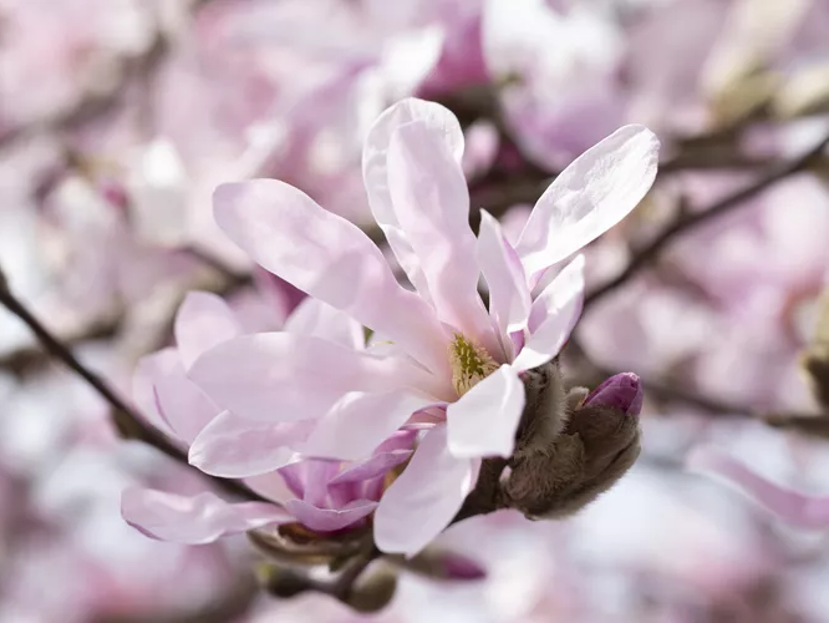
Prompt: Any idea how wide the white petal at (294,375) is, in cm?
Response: 1.6 cm

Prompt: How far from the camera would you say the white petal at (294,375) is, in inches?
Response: 11.2 in

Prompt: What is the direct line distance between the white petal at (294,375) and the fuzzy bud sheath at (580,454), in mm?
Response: 56 mm

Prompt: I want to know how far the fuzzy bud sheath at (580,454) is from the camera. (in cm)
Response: 28.8 cm

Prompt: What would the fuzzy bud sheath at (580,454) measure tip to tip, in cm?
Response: 3.2 cm

